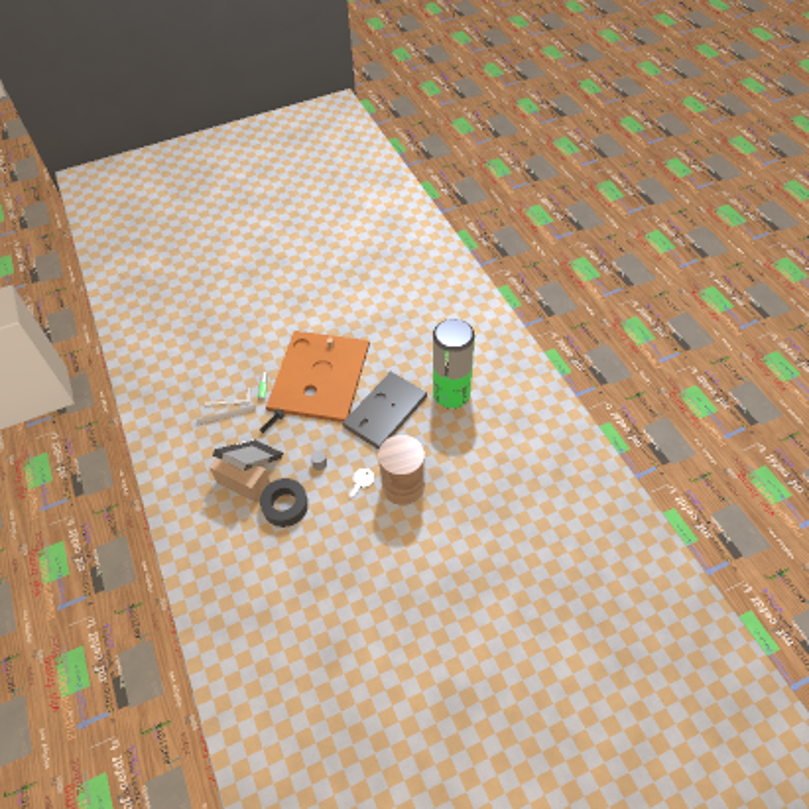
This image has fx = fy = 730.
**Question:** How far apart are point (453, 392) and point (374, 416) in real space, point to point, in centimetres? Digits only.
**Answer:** 11.2

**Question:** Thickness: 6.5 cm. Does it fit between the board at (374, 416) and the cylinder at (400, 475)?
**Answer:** Nope

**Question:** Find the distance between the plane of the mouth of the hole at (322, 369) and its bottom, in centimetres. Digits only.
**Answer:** 0.4

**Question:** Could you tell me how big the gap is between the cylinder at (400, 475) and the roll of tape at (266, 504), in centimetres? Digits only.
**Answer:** 9.5

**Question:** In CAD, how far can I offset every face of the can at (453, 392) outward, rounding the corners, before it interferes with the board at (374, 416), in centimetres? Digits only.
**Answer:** 0.8

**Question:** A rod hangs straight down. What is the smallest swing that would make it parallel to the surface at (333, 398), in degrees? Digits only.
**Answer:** 90

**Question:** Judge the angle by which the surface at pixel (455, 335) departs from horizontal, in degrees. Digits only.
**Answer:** 1

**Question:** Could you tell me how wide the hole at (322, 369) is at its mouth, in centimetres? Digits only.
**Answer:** 3.0

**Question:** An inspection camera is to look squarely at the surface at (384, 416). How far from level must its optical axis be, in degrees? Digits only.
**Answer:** 89

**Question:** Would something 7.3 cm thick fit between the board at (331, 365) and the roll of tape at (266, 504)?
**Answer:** Yep

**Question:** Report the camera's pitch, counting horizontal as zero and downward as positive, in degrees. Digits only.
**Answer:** 55

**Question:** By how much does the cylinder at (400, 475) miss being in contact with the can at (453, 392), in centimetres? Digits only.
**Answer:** 10.4

